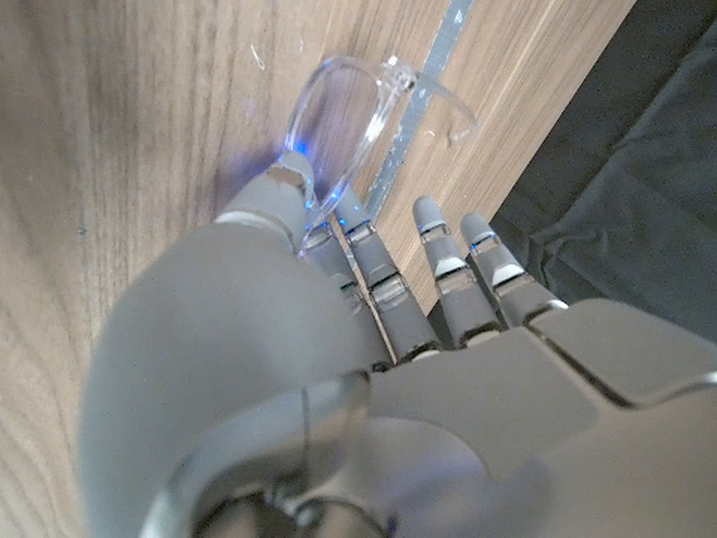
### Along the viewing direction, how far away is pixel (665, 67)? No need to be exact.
293 mm

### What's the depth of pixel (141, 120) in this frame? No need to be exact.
116 mm

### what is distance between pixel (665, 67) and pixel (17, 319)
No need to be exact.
479 mm

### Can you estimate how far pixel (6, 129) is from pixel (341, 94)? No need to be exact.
114 mm

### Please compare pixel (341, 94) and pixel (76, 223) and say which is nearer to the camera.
Pixel (76, 223)

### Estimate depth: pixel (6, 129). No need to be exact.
98 mm

